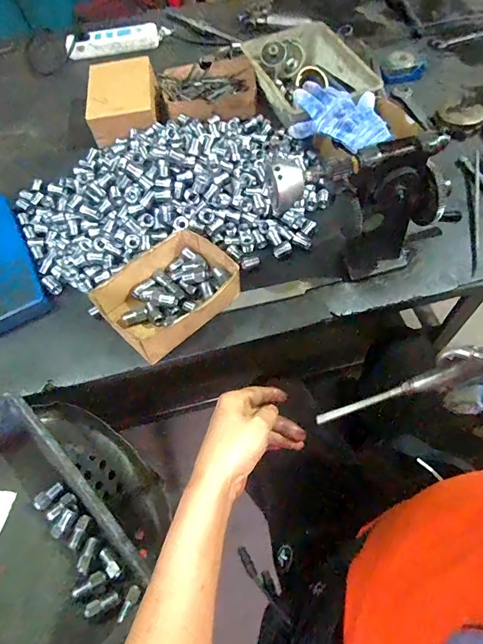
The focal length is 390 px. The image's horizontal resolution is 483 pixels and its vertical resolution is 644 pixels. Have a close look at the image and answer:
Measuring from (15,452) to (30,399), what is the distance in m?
0.066

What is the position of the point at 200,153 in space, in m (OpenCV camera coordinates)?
(-0.061, -0.251, 0.574)

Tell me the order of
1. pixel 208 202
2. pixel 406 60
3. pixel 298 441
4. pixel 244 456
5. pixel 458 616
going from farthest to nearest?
pixel 406 60
pixel 208 202
pixel 298 441
pixel 244 456
pixel 458 616

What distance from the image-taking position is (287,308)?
1.693 feet

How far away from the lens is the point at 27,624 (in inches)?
14.78

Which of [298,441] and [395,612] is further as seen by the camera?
[298,441]

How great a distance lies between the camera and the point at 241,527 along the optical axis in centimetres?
87.4

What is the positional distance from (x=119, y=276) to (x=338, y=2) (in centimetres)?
99.1

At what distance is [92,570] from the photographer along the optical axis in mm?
392

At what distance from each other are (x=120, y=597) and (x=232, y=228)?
467 millimetres

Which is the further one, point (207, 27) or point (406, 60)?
point (207, 27)

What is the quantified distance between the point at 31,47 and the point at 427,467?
3.935ft

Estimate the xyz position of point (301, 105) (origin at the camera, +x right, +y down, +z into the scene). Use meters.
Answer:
(0.100, -0.356, 0.635)

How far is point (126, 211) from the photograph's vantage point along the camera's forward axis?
551 mm

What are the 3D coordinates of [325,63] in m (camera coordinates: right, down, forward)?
(0.167, -0.515, 0.765)

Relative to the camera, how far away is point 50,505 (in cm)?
43.5

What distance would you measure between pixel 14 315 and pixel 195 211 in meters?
0.283

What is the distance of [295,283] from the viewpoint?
20.82 inches

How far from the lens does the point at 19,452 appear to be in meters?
0.473

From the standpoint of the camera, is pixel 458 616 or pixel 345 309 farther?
pixel 345 309

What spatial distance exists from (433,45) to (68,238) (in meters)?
0.858

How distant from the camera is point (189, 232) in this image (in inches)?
21.02

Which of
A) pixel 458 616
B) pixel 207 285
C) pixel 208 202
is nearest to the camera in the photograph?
pixel 458 616
